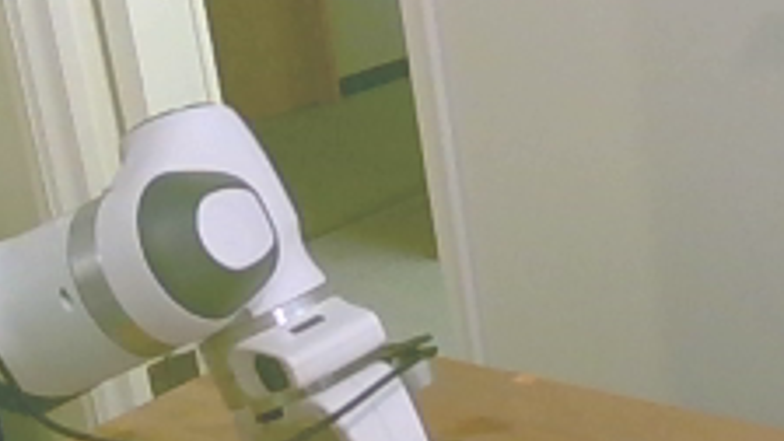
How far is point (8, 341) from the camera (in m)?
0.736
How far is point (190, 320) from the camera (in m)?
0.722
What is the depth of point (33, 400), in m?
0.762
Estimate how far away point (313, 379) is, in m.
0.761
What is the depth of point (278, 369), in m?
0.770
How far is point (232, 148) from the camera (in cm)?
81.0
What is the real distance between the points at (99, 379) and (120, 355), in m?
0.032
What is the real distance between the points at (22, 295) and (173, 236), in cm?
9.4
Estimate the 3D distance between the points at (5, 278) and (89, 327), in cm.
5.9
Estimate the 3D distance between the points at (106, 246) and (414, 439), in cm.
19.9
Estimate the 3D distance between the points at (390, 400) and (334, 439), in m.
0.048
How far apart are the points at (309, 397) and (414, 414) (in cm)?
5.9
